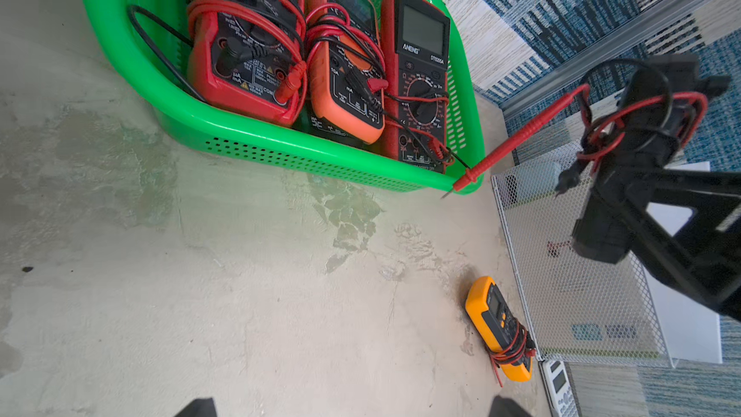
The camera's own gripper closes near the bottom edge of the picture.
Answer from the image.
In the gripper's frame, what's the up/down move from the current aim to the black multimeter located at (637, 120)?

3.0 inches up

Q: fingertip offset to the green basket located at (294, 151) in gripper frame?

1.6 inches to the left; 2.2 inches up; 5.6 inches forward

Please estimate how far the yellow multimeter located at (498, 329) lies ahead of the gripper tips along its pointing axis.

9.5 inches

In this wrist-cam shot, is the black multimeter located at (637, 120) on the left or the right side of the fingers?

right

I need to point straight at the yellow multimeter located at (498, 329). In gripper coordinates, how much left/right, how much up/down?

7.8 inches to the right; 7.1 inches down

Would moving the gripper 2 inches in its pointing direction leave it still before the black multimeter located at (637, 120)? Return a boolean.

true

